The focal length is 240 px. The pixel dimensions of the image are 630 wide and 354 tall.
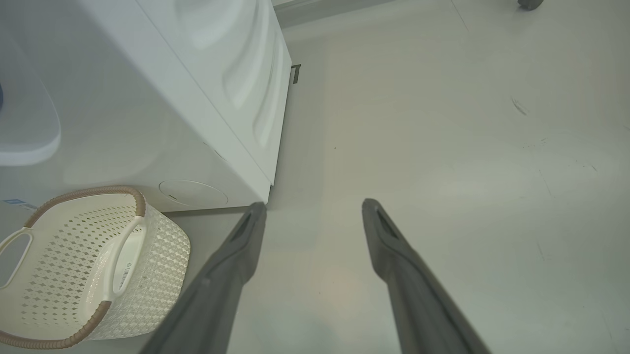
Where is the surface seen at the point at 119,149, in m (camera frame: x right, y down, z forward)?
(-0.251, -0.035, 0.303)

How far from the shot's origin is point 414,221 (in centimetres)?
38.0

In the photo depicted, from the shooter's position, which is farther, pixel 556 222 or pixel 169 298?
pixel 169 298

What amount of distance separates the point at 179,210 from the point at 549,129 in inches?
28.08

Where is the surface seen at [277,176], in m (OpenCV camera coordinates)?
(-0.078, -0.001, 0.499)

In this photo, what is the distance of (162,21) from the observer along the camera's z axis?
9.34 inches

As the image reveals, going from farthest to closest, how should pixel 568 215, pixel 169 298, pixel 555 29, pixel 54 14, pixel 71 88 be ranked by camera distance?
pixel 555 29 → pixel 169 298 → pixel 568 215 → pixel 71 88 → pixel 54 14

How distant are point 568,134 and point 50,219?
93.6 centimetres

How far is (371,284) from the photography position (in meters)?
0.348

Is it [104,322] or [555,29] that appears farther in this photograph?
[555,29]

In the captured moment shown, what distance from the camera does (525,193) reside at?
362mm

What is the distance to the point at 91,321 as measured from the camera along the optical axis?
27.0 centimetres

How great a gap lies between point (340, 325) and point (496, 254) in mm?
236

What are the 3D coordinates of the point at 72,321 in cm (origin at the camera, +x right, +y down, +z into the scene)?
(-45.3, 27.0, 42.2)

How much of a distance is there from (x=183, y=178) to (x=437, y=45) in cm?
63.7

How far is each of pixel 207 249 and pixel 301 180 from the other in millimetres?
218

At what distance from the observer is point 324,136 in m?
0.524

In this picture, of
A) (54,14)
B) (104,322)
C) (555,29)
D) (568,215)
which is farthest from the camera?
(555,29)

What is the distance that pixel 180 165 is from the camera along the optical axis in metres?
0.332

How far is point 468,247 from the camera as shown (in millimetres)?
344

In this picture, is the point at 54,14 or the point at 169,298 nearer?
the point at 54,14

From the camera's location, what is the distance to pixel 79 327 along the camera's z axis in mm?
416

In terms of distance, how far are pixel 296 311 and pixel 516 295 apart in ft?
0.959
